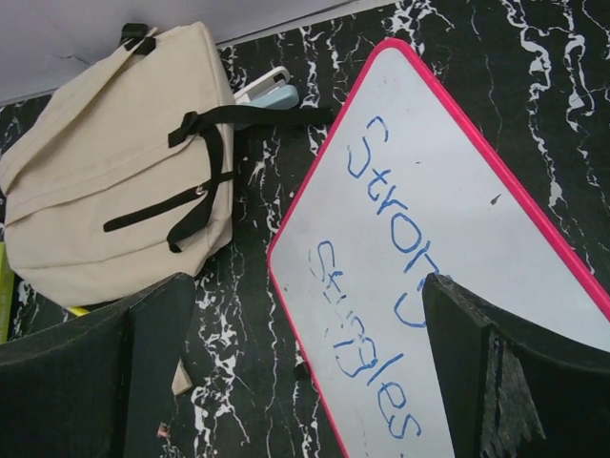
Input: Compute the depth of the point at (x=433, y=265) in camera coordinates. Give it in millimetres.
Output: Roughly 267 millimetres.
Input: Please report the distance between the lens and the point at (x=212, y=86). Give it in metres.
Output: It's 0.547 metres away.
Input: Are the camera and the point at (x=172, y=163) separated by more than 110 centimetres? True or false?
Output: false
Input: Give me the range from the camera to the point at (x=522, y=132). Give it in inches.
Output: Maybe 17.6 inches.
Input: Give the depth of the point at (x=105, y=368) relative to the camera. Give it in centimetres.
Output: About 9.1 centimetres from the camera.
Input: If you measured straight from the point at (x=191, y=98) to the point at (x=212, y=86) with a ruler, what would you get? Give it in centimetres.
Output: Around 3.7 centimetres.
